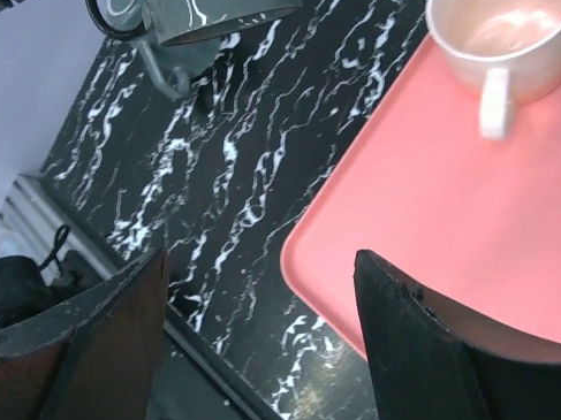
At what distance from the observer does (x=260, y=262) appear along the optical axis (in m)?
0.432

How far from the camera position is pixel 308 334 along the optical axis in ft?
1.291

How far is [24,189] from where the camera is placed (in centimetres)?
67.5

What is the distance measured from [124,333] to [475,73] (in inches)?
10.65

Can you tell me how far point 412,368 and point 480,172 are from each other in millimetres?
285

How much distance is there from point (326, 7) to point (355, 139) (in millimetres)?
155

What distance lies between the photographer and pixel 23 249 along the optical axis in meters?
0.646

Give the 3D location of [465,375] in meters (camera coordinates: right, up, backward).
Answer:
(0.028, -0.025, -0.068)

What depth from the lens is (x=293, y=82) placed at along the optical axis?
451mm

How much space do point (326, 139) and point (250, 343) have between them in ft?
0.664

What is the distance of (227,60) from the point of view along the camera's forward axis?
1.654ft

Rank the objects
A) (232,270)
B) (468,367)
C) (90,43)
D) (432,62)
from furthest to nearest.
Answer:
(90,43)
(232,270)
(432,62)
(468,367)

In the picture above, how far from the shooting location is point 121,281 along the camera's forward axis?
0.362 feet

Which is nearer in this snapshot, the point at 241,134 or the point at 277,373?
the point at 277,373

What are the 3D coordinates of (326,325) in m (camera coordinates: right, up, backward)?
(0.039, -0.098, -0.387)

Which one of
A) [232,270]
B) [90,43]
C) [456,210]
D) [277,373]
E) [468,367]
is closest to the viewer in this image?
[468,367]

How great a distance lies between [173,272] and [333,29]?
0.986 feet

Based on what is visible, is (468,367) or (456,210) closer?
(468,367)

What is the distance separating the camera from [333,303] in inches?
15.10

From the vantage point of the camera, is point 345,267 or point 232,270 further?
point 232,270

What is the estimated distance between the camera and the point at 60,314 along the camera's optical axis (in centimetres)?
9.0

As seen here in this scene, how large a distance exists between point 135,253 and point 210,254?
0.114 metres

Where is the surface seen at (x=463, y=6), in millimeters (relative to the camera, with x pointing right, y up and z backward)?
(131, 146, -321)
